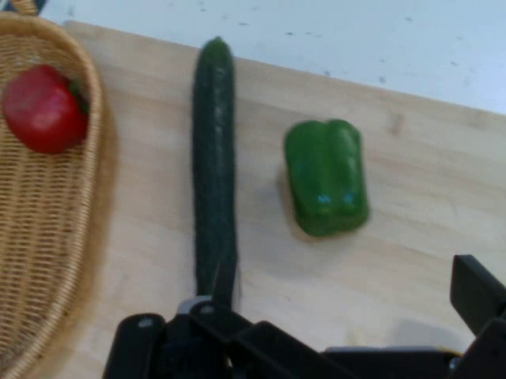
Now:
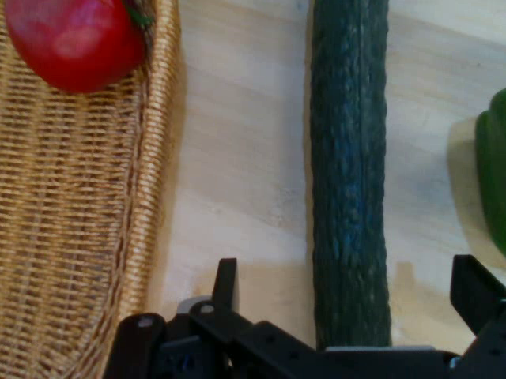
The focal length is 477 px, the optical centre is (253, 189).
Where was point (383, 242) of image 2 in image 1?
[233, 229]
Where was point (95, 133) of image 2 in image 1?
[58, 181]
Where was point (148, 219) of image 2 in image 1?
[85, 215]
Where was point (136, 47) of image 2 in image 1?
[84, 124]
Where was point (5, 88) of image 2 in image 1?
out of view
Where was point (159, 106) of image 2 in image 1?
[93, 153]
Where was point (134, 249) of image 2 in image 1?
[77, 231]
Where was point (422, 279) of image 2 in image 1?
[261, 252]
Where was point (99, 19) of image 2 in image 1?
[59, 106]
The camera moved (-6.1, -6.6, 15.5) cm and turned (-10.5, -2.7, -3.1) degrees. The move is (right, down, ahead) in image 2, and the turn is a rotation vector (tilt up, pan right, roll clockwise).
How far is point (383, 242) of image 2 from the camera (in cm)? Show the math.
Match in image 1: (233, 229)
Lens distortion: small
Without the rotation = (233, 229) rotated by (10.5, 2.7, 3.1) degrees = (256, 141)
Shift in x = 256 - 383 = -127 px
Pixels from centre = 256 - 253 = 3 px
Depth = (focal length × move right - pixels from centre × move ahead) / shift = (477 × (-6.1) - 3 × 15.5) / (-127) = (-2909.7 - 46.5) / (-127) = -2956.2 / (-127) = 23.3 cm
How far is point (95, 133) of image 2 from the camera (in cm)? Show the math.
Match in image 1: (58, 181)
Lens distortion: small
Without the rotation = (58, 181) rotated by (10.5, 2.7, 3.1) degrees = (83, 83)
Shift in y = 83 - 133 = -50 px
Pixels from centre = 83 - 189 = -106 px
Depth = (focal length × move down - pixels from centre × move ahead) / shift = (477 × (-6.6) - (-106) × 15.5) / (-50) = (-3148.2 - (-1643)) / (-50) = -1505.2 / (-50) = 30.1 cm
